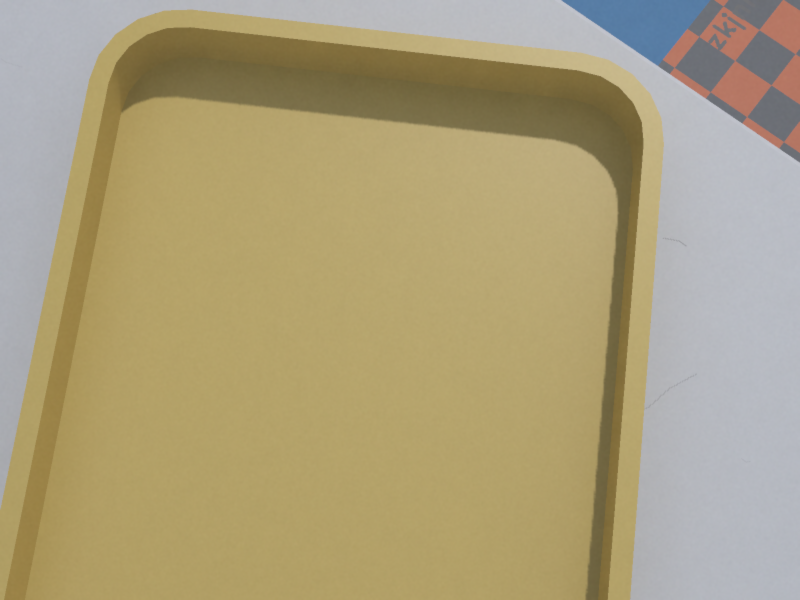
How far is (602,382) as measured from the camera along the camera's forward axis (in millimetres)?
319

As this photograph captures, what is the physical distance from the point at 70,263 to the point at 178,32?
6.3 cm

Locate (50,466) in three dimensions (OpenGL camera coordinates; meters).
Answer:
(-0.079, -0.038, -0.313)

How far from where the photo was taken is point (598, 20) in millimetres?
1107

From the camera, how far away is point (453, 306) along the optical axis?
32.5 cm

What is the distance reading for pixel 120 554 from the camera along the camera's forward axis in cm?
30.8

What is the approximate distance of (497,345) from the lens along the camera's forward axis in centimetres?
32.2

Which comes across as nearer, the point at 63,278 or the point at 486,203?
the point at 63,278

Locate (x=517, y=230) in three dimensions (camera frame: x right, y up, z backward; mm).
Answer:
(28, 17, -330)

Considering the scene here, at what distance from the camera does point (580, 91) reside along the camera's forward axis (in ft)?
1.098

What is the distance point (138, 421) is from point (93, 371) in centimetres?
1.6

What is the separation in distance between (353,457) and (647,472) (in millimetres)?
68

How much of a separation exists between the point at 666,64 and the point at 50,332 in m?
0.863

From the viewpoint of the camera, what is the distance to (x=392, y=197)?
33.3 centimetres

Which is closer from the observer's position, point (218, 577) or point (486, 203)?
point (218, 577)

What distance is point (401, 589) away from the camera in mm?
306

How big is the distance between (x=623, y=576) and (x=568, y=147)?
106mm

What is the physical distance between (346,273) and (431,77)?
0.054 meters

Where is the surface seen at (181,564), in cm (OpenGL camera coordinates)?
(-4.9, -5.9, -30.8)

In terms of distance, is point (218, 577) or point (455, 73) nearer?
point (218, 577)

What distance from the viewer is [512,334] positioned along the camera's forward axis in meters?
0.323
